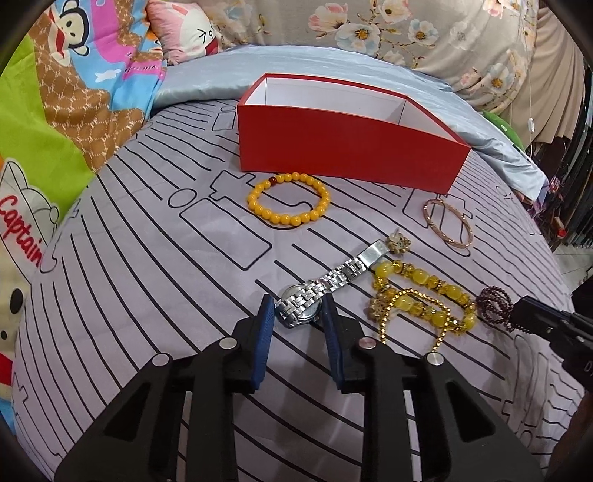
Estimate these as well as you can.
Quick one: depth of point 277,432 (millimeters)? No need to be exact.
83
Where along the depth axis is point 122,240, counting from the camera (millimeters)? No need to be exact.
141
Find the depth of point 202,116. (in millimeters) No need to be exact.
292
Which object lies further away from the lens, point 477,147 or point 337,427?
point 477,147
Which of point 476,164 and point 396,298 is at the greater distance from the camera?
point 476,164
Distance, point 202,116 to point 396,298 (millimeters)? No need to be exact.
347
